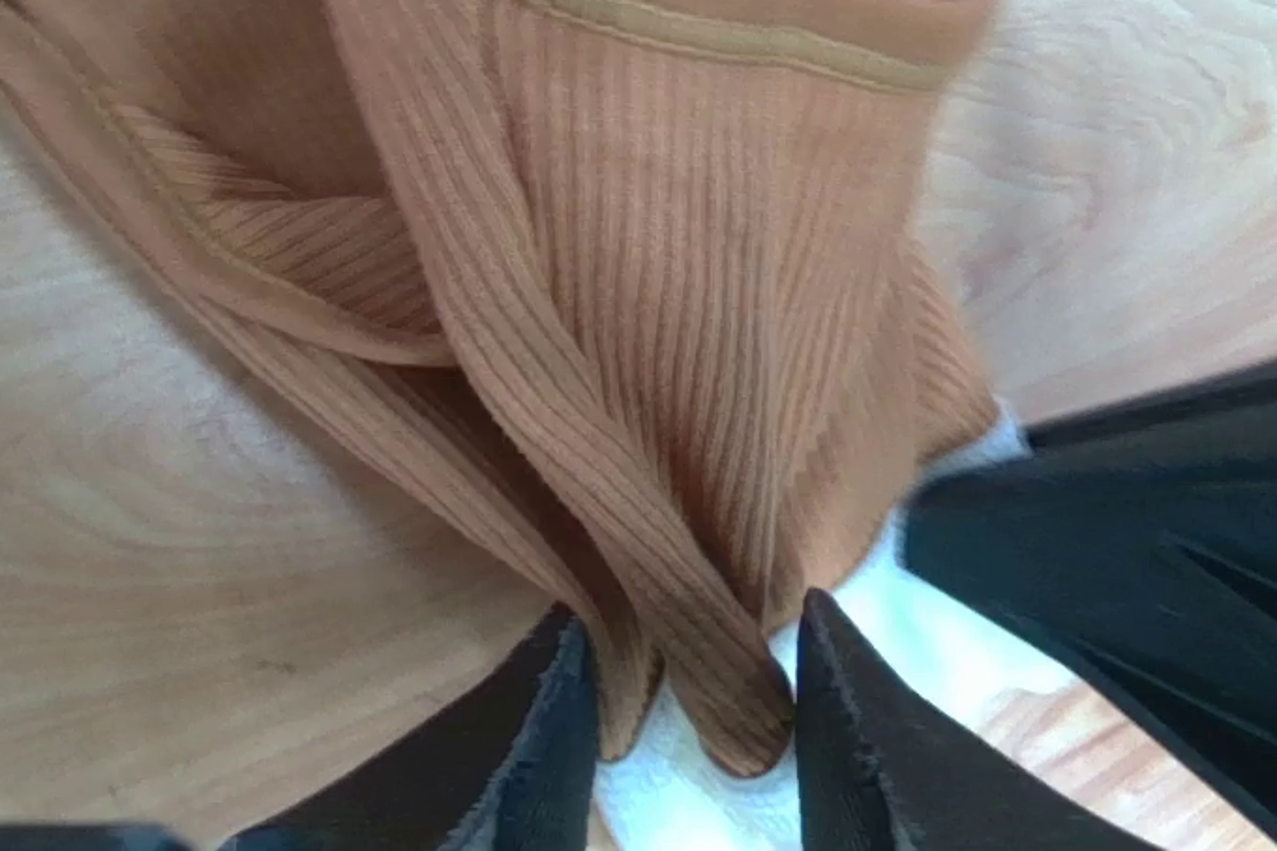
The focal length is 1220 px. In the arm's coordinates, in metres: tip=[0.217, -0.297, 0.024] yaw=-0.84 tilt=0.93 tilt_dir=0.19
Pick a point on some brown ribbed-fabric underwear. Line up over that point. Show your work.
Brown ribbed-fabric underwear: at (473, 53)
Going straight down, the gripper lands at: (697, 620)
Error right in the picture: about -0.034 m
Error up in the picture: about 0.061 m
Picture right, in the arm's axes = (cos(yaw), sin(yaw)) = (cos(-0.84), sin(-0.84)) = (0.667, -0.745)
Picture up, in the arm's axes = (-sin(yaw), cos(yaw)) = (0.745, 0.667)
Move = error right * picture right + error up * picture up = -0.034 * (0.667, -0.745) + 0.061 * (0.745, 0.667) = (0.023, 0.066) m
New position = tip + move = (0.217, -0.297) + (0.023, 0.066) = (0.240, -0.231) m
Distance to move = sqrt(0.023^2 + 0.066^2) = 0.070 m
Lined up already (within 0.02 m)? 0.070 >= 0.02, so no
